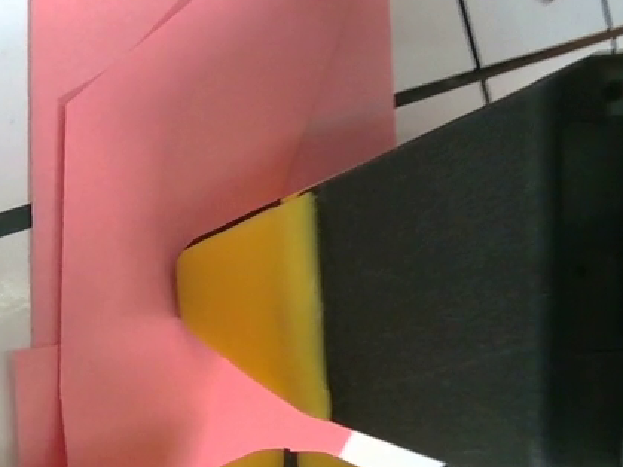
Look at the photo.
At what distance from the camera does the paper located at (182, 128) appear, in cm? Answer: 12.1 centimetres
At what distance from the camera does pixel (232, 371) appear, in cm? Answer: 12.2 centimetres
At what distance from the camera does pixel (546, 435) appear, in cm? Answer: 8.5 centimetres
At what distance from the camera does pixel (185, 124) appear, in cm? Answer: 12.1 centimetres
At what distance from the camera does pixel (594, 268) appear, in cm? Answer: 8.5 centimetres
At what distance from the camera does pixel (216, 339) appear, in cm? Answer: 10.5 centimetres
